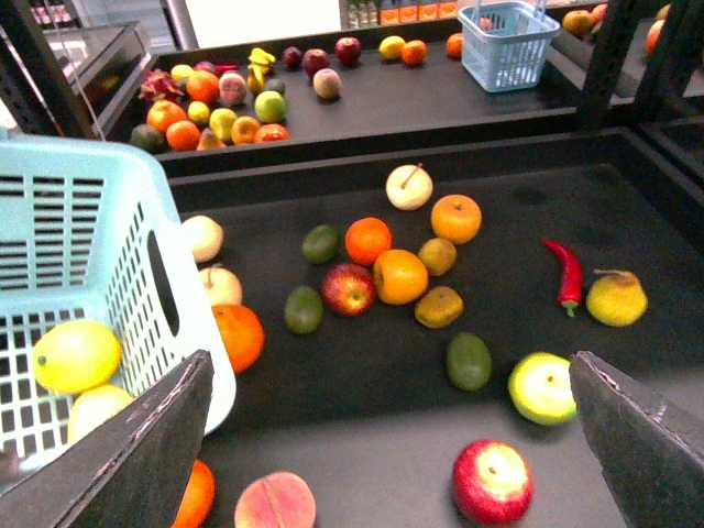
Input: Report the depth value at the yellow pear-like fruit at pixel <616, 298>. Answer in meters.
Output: Along the camera's viewing axis, the yellow pear-like fruit at pixel <616, 298> is 0.588 m out.
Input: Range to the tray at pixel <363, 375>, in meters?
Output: Looking through the camera, the tray at pixel <363, 375> is about 0.584 m away.
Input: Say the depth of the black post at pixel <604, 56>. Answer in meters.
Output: The black post at pixel <604, 56> has a depth from the camera of 0.788 m.
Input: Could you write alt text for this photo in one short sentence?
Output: Colorful fruits and vegetables are scattered across dark shelves with plastic baskets, seen from a gripper's camera.
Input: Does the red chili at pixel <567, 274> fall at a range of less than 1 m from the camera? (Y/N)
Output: Y
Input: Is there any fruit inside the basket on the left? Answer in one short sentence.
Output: Yes, there are yellow fruits inside the basket on the left.
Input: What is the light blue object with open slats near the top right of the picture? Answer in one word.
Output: Basket
